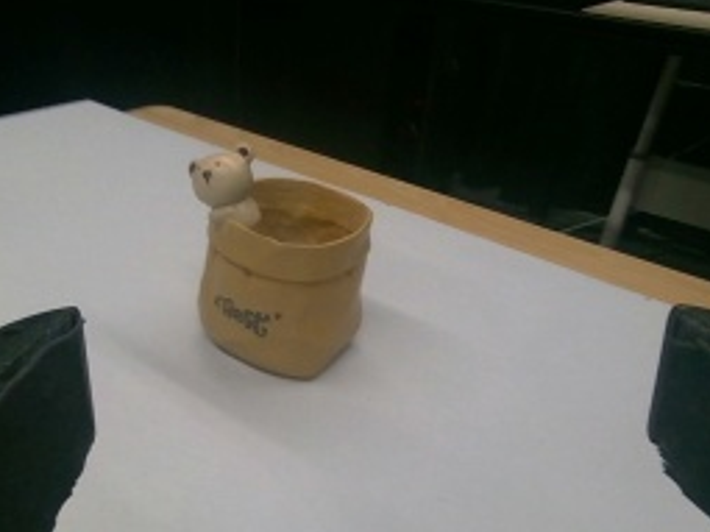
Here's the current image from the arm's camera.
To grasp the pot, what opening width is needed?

3.0 inches

